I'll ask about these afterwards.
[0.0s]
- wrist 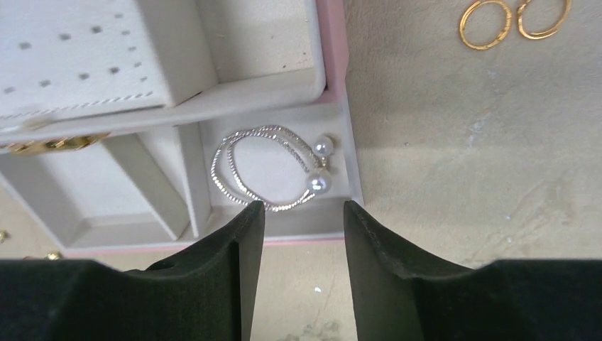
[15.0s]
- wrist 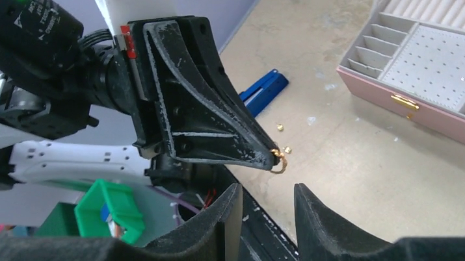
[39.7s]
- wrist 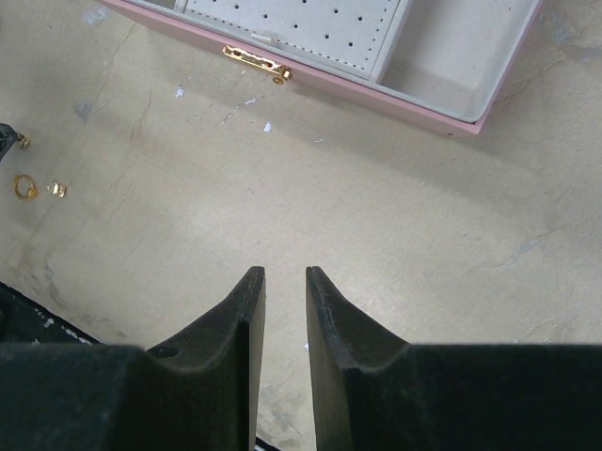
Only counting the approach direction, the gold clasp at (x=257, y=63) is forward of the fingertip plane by twelve centimetres.
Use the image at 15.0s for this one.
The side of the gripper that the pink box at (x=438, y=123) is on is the right.
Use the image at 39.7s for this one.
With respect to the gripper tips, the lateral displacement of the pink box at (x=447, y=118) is seven centimetres to the right.
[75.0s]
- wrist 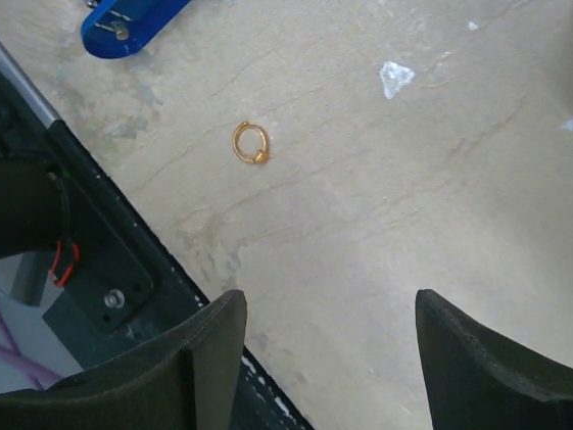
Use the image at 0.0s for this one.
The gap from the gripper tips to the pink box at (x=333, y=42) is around eight centimetres.
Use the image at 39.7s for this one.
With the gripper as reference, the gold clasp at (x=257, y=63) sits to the left.
